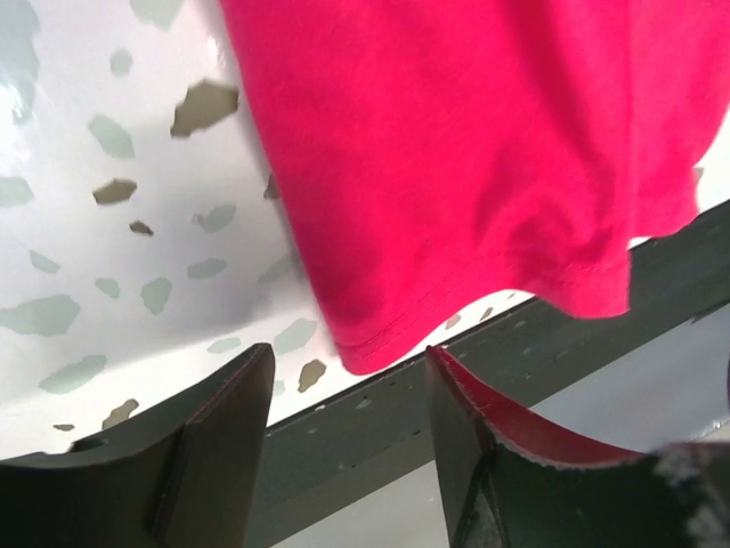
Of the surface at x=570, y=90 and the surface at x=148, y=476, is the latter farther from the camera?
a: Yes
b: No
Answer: b
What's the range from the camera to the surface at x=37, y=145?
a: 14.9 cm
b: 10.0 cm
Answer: b
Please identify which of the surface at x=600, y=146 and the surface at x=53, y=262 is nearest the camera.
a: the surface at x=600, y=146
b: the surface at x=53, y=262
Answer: b
